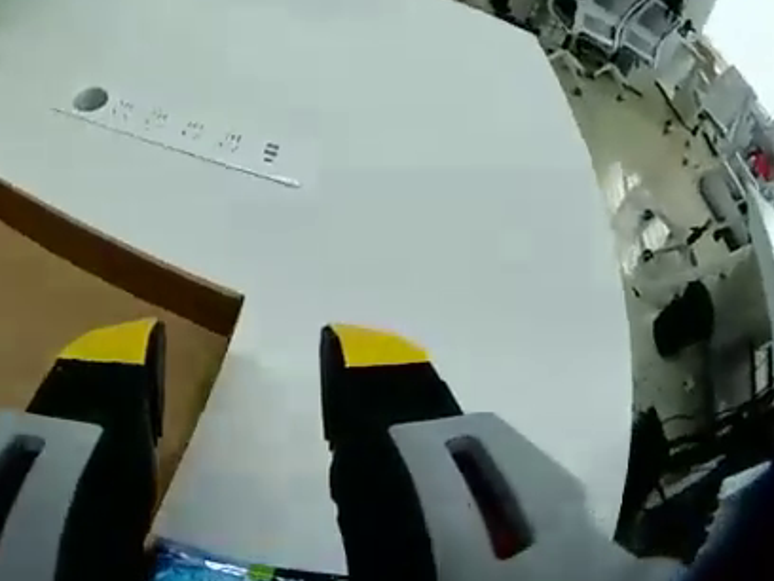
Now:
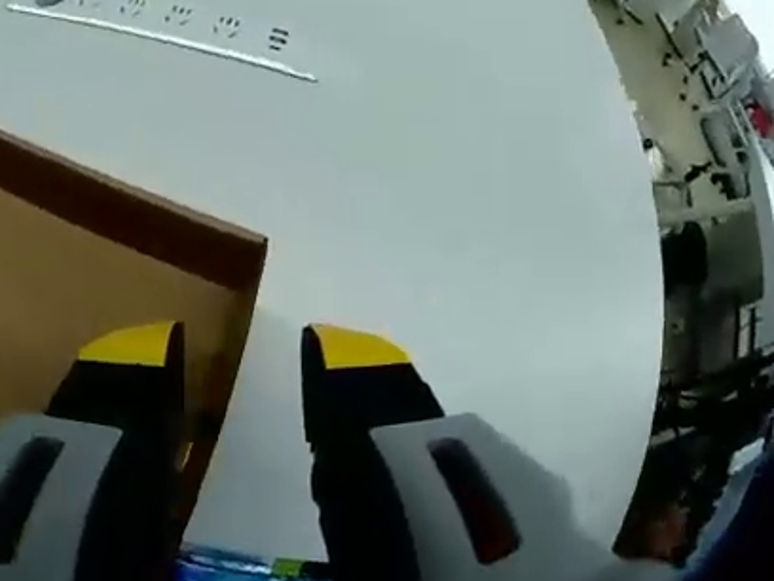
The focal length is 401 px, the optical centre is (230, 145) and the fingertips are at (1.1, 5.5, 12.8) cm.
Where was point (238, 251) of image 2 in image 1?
[220, 304]
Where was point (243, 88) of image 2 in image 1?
[242, 193]
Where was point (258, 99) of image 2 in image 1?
[254, 202]
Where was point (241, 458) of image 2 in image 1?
[213, 472]
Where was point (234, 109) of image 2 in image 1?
[232, 209]
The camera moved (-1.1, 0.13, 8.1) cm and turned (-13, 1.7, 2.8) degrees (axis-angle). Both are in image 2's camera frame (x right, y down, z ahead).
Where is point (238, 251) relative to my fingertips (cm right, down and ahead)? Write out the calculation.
In image 1: (220, 304)
Lens distortion: too large to triangulate
Depth by eye ≈ 15.3 cm
Right of the camera = (x - centre x) * depth / focal length = (238 - 230) * 15.3 / 401 = 0.3 cm
Down from the camera = (y - centre y) * depth / focal length = (251 - 145) * 15.3 / 401 = 4.0 cm
Offset = (right, down, depth) - fingertips = (0.3, 4.0, 15.3) - (1.1, 5.5, 12.8) = (-0.8, -1.5, 2.5) cm
Is that point where the fingertips would close? no
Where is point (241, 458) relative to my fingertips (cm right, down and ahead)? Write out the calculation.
In image 1: (213, 472)
Lens distortion: too large to triangulate
Depth by eye ≈ 16.9 cm
Right of the camera ≈ 0.6 cm
Down from the camera ≈ 17.1 cm
Offset = (right, down, depth) - fingertips = (0.6, 17.1, 16.9) - (1.1, 5.5, 12.8) = (-0.5, 11.6, 4.1) cm
Is that point where the fingertips would close? no
